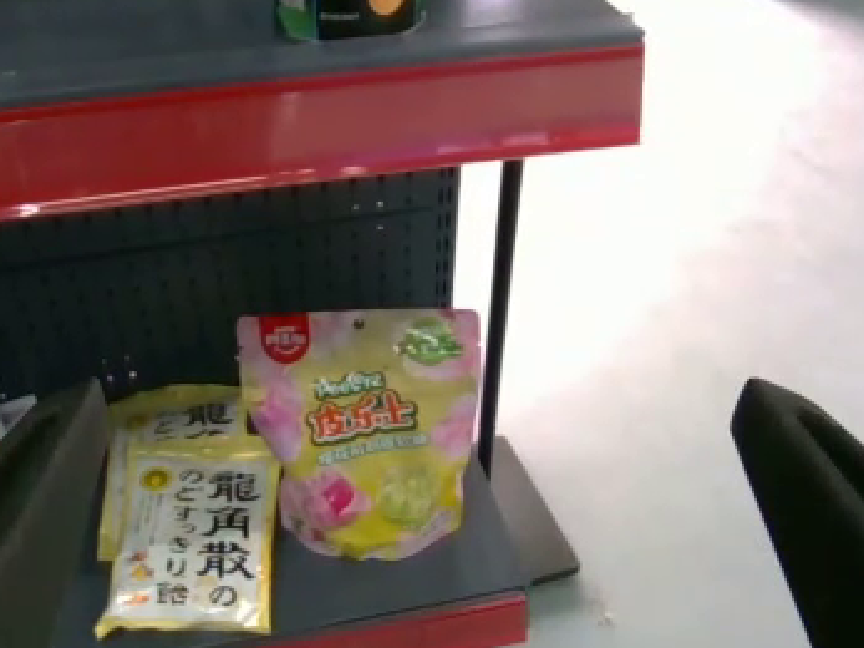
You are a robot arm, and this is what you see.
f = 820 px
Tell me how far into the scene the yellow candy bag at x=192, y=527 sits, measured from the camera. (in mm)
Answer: 664
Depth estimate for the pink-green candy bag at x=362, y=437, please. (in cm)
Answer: 60.5
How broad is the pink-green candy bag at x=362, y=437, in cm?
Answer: 16.0
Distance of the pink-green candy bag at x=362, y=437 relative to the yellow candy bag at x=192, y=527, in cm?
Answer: 16.7
